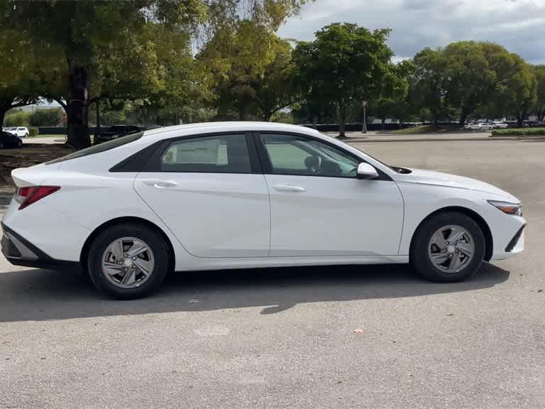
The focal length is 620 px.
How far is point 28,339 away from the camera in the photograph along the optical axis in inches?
181

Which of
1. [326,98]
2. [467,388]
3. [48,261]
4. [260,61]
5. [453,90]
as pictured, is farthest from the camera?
[453,90]

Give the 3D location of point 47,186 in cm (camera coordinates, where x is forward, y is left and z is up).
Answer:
(537, 195, 16)

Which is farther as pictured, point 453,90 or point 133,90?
point 453,90

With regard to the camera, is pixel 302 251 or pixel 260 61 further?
pixel 260 61

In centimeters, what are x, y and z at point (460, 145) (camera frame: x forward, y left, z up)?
(3388, -1010, 315)

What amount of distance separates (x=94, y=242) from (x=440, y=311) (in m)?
2.99

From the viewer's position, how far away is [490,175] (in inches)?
646

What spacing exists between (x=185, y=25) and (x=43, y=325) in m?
13.2

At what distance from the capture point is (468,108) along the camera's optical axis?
69.4 m

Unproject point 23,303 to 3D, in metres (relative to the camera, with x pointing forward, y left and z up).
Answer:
(5.49, 2.22, -0.88)

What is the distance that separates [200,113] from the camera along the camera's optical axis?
68620 millimetres

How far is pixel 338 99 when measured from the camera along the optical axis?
1947 inches

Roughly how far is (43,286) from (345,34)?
45.3 meters

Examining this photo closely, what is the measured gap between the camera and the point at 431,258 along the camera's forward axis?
234 inches

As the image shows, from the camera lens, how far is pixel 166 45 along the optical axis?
1920cm

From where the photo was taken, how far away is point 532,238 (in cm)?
836

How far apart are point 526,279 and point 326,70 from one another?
1717 inches

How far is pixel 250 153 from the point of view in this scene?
18.9 ft

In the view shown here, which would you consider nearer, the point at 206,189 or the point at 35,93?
the point at 206,189

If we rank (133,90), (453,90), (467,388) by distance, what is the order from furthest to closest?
(453,90), (133,90), (467,388)

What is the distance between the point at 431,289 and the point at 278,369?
234 centimetres

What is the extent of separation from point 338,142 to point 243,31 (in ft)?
44.8
